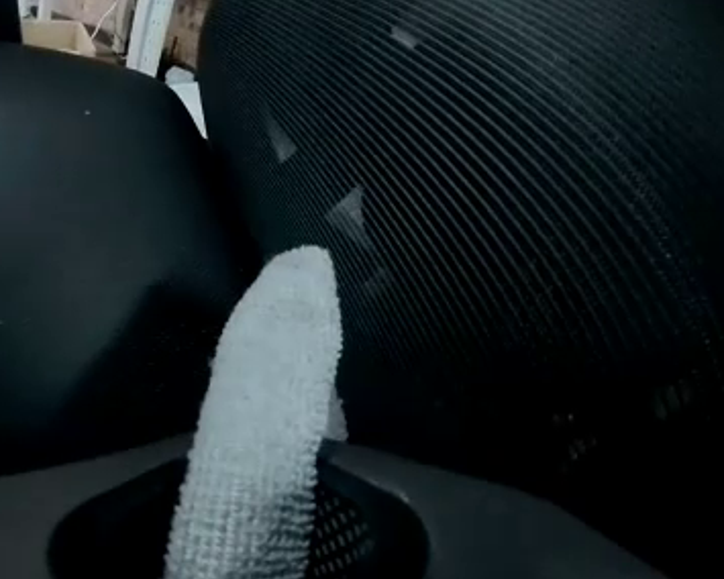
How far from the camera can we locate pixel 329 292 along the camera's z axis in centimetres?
9.3

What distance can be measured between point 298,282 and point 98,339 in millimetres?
91

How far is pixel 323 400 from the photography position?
7.7cm

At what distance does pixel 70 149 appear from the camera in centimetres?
11.9

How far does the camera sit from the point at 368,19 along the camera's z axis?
127 mm

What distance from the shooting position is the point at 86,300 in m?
0.098

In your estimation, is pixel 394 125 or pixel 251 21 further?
pixel 251 21

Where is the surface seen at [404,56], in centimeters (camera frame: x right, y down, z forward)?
(2.5, -10.1, 12.2)

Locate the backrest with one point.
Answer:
(565, 170)

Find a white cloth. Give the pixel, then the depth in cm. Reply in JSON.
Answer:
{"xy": [266, 418], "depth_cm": 6.8}

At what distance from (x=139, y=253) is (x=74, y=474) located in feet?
0.391

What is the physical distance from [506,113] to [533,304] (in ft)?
0.217

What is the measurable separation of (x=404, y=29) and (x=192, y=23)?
1697 millimetres

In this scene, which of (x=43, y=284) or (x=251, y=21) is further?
(x=251, y=21)

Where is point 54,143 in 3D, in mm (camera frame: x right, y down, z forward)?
(-176, -91, 111)

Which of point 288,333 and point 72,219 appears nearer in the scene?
point 288,333

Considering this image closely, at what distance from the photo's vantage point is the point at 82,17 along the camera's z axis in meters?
1.023

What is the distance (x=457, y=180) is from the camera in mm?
118

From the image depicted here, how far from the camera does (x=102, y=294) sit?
105 mm
